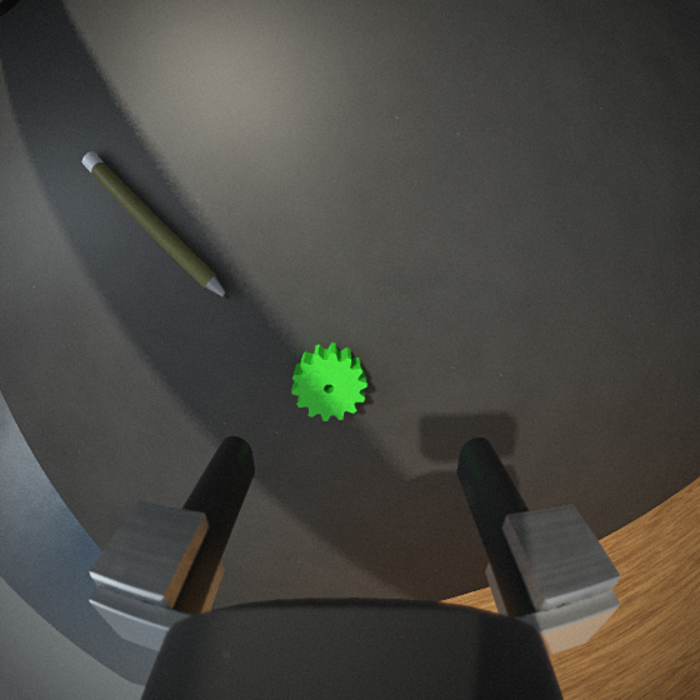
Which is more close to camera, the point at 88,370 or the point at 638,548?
The point at 88,370.
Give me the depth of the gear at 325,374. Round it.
Around 19 centimeters.
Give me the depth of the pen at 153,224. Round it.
Around 16 centimeters.
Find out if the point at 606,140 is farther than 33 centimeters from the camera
No.
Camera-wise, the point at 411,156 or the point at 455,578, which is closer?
The point at 411,156.
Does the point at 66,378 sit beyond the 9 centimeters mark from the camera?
Yes.
